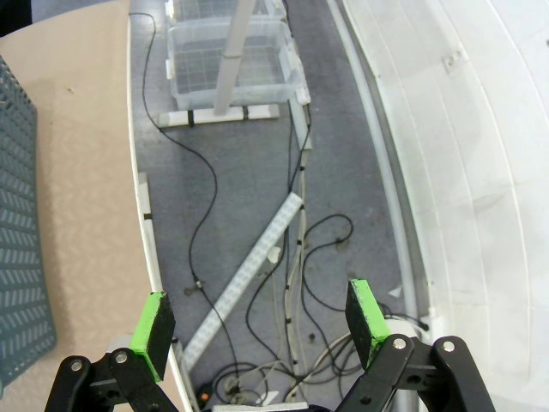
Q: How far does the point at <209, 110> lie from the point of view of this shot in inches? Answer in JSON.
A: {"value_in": 47.8}
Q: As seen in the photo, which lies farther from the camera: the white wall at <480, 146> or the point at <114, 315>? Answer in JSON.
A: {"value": "white wall at <480, 146>"}
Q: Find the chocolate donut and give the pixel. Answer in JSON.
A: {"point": null}
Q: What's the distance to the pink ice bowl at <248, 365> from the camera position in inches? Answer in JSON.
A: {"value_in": null}
